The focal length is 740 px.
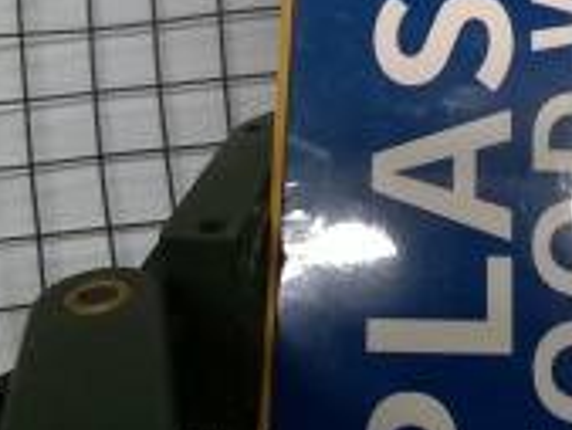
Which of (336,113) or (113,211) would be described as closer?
(336,113)

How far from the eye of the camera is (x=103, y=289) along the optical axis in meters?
0.08

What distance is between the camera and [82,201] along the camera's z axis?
0.536 feet

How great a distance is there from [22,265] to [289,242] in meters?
0.10

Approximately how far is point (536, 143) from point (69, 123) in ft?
0.37

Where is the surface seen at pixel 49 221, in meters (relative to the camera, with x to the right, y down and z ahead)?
(-0.048, 0.001, 0.164)

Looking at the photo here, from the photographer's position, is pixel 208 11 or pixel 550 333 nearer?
pixel 550 333

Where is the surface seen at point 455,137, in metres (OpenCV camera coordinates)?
(0.019, -0.009, 0.079)

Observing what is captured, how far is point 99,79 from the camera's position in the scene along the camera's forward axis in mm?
163

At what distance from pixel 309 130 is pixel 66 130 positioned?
0.10m

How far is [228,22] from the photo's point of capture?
16.0cm

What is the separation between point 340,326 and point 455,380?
13 mm

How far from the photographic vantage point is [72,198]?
16.4cm

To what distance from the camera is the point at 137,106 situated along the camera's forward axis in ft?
0.53

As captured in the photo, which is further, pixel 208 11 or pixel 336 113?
pixel 208 11

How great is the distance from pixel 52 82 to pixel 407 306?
11.1cm

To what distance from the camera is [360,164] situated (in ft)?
0.27

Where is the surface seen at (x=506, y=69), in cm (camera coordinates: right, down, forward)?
(2.5, -1.6, 7.9)

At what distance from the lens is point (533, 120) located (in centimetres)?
7.8

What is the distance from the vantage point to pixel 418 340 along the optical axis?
0.253 feet
